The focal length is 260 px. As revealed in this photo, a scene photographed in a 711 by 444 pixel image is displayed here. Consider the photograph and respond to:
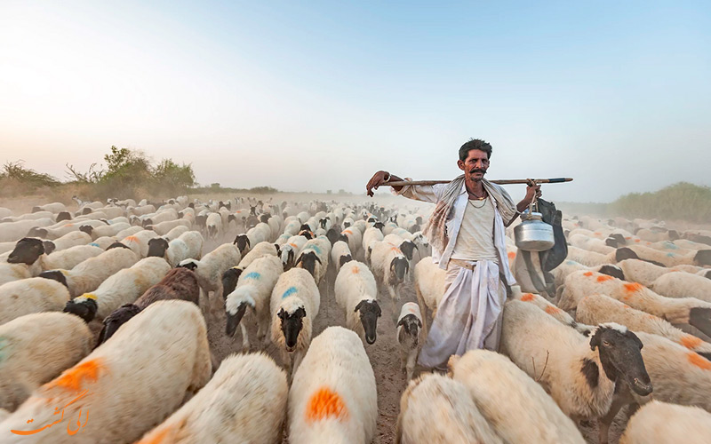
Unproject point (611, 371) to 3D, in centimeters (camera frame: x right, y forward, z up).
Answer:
(252, 255, -147)

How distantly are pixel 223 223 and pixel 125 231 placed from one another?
5903 millimetres

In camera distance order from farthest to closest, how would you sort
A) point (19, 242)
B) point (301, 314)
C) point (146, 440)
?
point (19, 242)
point (301, 314)
point (146, 440)

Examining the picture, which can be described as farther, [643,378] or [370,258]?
[370,258]

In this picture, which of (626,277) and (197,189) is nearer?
(626,277)

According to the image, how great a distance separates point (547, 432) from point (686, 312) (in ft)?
14.0

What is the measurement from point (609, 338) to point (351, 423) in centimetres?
266

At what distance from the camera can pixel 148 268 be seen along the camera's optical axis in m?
5.77

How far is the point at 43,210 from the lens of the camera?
15.0 m

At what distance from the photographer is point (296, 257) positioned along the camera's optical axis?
7730 mm

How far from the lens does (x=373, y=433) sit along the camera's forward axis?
2.55 m

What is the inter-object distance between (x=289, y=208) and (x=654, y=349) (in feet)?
81.6

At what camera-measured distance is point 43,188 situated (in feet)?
75.5

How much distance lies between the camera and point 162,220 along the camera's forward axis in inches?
533

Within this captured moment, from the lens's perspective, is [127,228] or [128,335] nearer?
[128,335]

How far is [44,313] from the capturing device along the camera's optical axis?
310 cm

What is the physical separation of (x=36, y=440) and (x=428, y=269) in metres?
5.33

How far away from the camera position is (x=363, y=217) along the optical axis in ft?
60.4

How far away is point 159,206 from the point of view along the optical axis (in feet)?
63.2

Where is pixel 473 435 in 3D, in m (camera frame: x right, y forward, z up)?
(0.80, 1.77, -1.46)

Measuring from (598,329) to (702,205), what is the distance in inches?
1165

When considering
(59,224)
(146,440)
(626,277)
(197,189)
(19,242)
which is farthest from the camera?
(197,189)

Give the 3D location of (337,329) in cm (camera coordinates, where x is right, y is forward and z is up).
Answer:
(-24, 346, -143)
